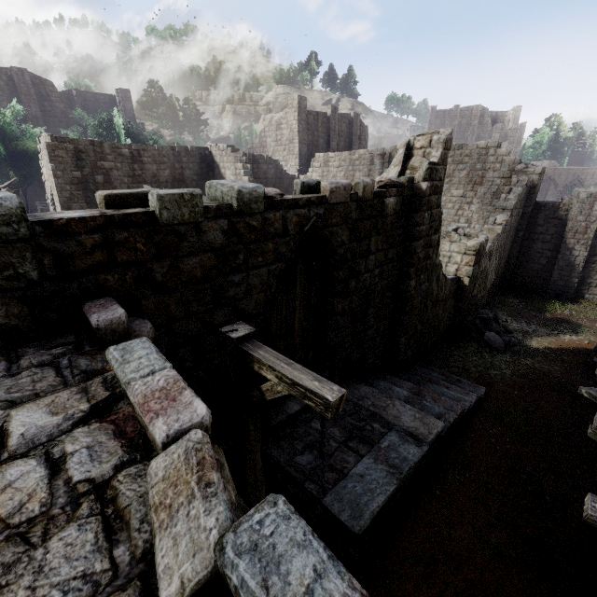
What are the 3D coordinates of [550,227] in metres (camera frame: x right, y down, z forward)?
(15.63, -4.42, 18.48)

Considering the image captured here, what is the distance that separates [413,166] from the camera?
322 inches

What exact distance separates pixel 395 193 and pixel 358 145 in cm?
3441

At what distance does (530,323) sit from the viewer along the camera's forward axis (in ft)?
50.0

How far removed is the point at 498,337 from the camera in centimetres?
1284

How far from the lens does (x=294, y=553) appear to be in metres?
0.99

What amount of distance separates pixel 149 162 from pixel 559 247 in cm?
2733

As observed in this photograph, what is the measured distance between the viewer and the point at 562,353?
1242 centimetres

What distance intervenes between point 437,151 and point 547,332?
12.0m

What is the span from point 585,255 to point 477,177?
7.78 m

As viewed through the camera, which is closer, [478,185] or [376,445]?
[376,445]

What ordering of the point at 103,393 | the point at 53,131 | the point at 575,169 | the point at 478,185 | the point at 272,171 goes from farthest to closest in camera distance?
the point at 575,169 > the point at 53,131 > the point at 272,171 > the point at 478,185 > the point at 103,393

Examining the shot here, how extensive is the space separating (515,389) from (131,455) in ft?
39.6

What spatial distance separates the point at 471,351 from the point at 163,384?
13426mm

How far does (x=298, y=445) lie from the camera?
6035 mm

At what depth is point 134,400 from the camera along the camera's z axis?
1.70 m

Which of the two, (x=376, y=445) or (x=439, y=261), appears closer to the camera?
(x=376, y=445)

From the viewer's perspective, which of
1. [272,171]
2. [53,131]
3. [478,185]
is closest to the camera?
[478,185]

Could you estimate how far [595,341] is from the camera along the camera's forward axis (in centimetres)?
1343

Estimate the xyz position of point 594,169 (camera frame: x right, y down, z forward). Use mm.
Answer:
(50447, -22006, 50844)

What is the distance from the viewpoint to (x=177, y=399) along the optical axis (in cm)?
166

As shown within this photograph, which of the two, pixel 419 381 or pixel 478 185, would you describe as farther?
pixel 478 185

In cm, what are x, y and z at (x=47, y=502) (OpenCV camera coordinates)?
(-118, 96, 141)
